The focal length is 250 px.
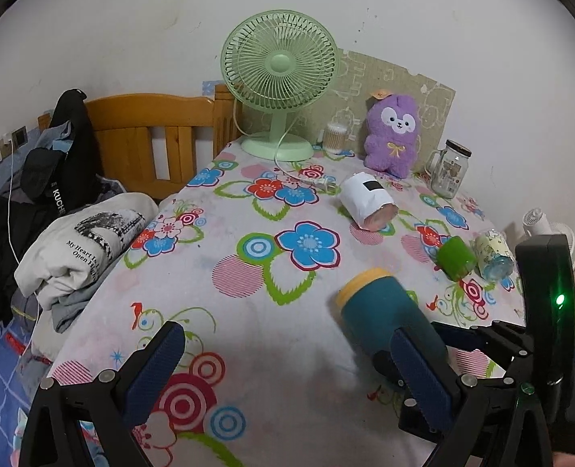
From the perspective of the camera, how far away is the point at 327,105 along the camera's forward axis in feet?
1.947

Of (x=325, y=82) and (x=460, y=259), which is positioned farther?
(x=325, y=82)

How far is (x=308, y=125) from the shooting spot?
25.01 inches

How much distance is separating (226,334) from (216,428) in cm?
8.6

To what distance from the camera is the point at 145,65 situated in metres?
0.535

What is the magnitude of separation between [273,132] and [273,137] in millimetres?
12

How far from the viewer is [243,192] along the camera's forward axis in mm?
400

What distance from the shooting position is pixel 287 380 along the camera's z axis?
6.98 inches

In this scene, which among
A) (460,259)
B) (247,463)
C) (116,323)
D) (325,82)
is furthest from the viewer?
(325,82)

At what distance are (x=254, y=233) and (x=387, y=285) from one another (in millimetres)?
185

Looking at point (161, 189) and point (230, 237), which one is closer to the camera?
point (230, 237)

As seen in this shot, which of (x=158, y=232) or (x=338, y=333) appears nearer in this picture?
(x=338, y=333)

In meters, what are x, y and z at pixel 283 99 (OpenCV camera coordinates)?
(-0.007, -0.255, 0.423)

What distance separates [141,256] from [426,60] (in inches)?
29.76

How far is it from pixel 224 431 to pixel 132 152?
844mm

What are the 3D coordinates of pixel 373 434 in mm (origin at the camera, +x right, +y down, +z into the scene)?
(70, 160, 142)

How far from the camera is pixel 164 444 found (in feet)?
0.376

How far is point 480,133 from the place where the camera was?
0.537 meters

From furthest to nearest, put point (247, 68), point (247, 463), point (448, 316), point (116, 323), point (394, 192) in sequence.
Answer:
point (394, 192) → point (247, 68) → point (448, 316) → point (116, 323) → point (247, 463)

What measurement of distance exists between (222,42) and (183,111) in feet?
0.735

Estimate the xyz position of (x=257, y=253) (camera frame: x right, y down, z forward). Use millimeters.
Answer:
(-36, 24, 291)

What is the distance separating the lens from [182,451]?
114 millimetres

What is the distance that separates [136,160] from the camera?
70.7 centimetres
